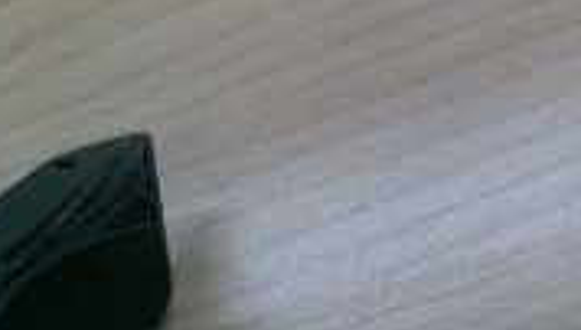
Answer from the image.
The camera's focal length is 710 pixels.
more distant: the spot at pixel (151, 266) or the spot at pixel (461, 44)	the spot at pixel (461, 44)
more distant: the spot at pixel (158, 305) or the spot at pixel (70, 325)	the spot at pixel (158, 305)
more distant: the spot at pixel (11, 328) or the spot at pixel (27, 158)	the spot at pixel (27, 158)
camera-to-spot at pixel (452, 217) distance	9.8 cm
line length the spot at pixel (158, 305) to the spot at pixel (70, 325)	2.3 cm
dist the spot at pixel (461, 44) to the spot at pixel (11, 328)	7.2 cm
